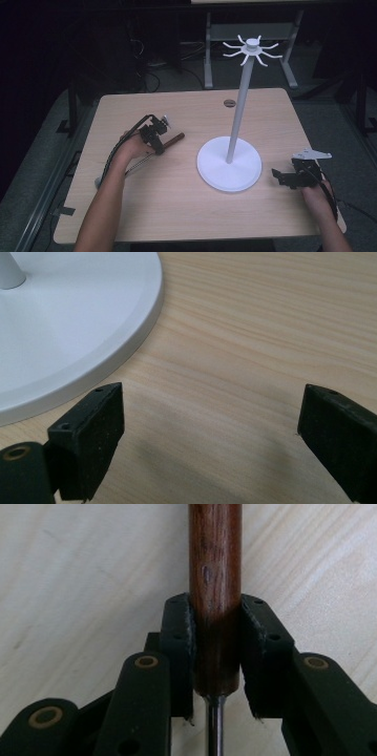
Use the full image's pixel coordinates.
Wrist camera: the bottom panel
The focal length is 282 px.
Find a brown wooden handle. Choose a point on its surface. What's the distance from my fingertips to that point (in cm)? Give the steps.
Where the fingertips would meet: at (213, 619), depth ~ 11.4 cm
Brown wooden handle: at (214, 540), depth ~ 8.1 cm
Forward = object depth - fingertip depth = 8.1 - 11.4 = -3.3 cm
Right of the fingertips ~ -0.2 cm
Down from the fingertips ~ -2.4 cm
Total distance = sqrt(forward**2 + right**2 + down**2) = sqrt((-3.3)**2 + (-0.2)**2 + (-2.4)**2) = 4.1 cm
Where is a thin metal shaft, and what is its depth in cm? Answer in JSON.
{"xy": [214, 724], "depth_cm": 8.8}
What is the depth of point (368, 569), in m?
0.111
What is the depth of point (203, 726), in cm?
11.5
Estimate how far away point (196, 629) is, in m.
0.087
